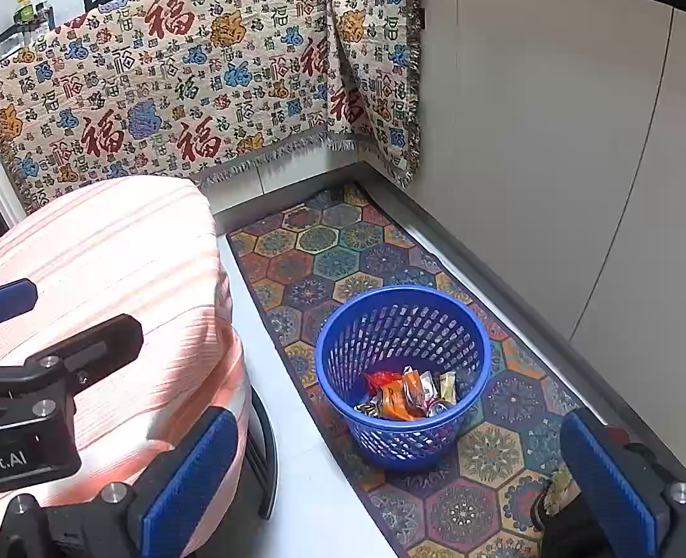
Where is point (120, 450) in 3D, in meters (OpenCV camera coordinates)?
(-0.188, 0.135, 0.259)

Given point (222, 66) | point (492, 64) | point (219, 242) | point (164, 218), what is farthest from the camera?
point (219, 242)

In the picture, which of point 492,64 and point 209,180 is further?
point 209,180

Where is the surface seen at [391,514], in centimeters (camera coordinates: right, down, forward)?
(7.4, 42.1, 60.6)

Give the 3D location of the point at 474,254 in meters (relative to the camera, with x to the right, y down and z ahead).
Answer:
(0.318, -0.062, 0.915)

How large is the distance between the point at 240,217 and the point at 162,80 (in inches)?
21.37

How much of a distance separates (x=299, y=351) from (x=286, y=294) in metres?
0.196

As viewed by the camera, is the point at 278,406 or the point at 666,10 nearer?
the point at 666,10

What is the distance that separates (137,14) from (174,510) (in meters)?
1.044

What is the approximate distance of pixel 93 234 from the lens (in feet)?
1.695

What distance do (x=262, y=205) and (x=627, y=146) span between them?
3.567 feet

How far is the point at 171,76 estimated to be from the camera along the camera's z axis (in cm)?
84.2

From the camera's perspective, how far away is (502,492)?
0.598m

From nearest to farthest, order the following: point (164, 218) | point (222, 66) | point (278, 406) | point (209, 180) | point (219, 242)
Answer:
1. point (164, 218)
2. point (278, 406)
3. point (222, 66)
4. point (209, 180)
5. point (219, 242)

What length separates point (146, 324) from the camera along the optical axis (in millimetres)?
357

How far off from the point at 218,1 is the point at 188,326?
864 millimetres

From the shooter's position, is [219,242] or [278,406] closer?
[278,406]

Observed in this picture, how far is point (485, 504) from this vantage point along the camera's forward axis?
58.8cm

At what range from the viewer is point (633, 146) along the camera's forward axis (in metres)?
0.406

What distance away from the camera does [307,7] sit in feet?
2.875

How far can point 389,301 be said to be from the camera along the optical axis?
664 millimetres

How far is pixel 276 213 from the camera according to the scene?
1323mm

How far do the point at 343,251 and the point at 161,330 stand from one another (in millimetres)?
820
